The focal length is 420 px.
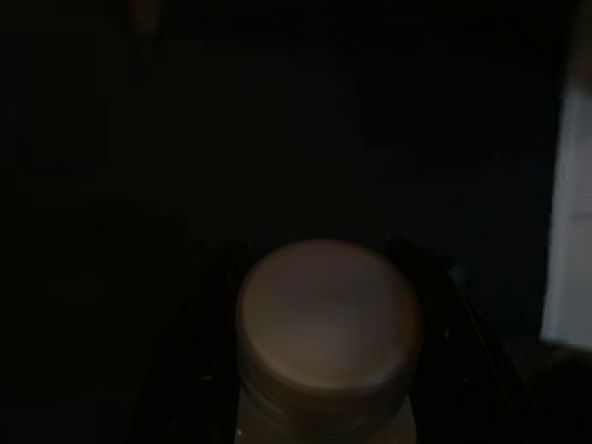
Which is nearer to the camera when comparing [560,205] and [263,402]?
[263,402]

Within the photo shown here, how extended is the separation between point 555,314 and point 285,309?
31.07 inches

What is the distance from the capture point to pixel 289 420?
0.071 m

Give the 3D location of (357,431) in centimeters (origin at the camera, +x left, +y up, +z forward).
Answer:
(-1.0, -3.6, 7.1)

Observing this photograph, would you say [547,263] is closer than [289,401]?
No

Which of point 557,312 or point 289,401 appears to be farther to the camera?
point 557,312

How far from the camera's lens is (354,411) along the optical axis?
6.8cm

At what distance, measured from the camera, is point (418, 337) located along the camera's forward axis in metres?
0.074

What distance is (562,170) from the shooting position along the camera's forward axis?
26.94 inches

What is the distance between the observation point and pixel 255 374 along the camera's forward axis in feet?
0.233

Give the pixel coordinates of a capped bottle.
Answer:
(327, 316)

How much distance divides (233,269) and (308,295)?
0.016 metres

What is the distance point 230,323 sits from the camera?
2.90 inches

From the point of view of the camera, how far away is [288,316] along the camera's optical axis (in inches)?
2.95

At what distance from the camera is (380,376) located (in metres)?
0.068

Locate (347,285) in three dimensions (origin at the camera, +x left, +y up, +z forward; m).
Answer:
(-0.010, -0.012, 0.079)
